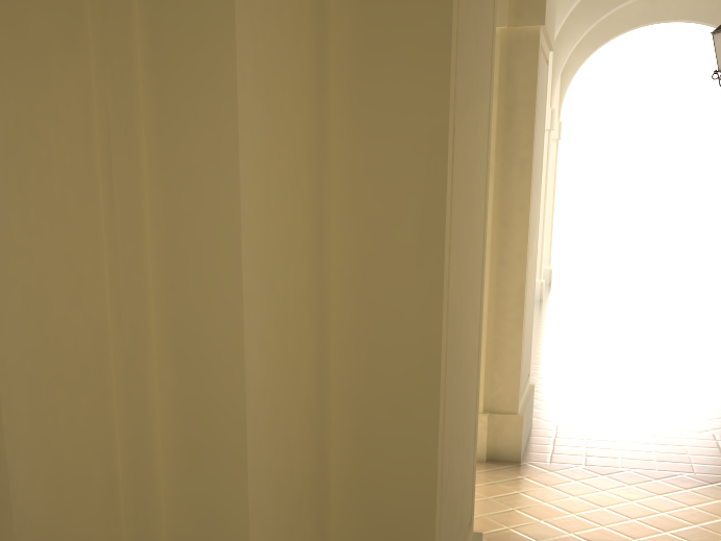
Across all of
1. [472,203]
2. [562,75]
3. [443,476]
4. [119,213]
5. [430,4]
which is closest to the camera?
[119,213]

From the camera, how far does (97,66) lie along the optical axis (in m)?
2.61

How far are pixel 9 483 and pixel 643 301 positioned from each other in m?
19.6

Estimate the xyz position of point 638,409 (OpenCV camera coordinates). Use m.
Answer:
(3.06, 1.53, 10.20)

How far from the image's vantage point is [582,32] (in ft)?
66.4

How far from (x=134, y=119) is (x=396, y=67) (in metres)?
1.21

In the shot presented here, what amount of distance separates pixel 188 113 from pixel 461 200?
1.53 meters

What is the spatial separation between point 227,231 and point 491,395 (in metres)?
5.74

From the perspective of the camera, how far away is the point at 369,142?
367cm

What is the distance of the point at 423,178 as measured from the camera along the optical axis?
3.63 metres

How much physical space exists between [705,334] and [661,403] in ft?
19.2

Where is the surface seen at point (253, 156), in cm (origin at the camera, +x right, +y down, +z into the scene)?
(-32, -34, 286)

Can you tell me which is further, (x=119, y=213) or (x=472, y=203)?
(x=472, y=203)

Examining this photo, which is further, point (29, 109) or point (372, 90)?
point (372, 90)

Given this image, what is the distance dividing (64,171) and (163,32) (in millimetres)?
563

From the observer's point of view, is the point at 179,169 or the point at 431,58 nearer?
the point at 179,169

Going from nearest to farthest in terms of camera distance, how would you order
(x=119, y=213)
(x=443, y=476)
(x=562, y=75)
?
(x=119, y=213)
(x=443, y=476)
(x=562, y=75)

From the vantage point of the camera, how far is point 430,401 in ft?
12.1

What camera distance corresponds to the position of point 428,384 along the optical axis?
368cm

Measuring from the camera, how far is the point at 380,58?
3.64 metres

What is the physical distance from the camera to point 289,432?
3.23 meters

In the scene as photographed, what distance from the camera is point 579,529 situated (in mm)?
6398

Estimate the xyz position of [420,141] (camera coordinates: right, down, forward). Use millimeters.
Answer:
(220, -471, 3623)
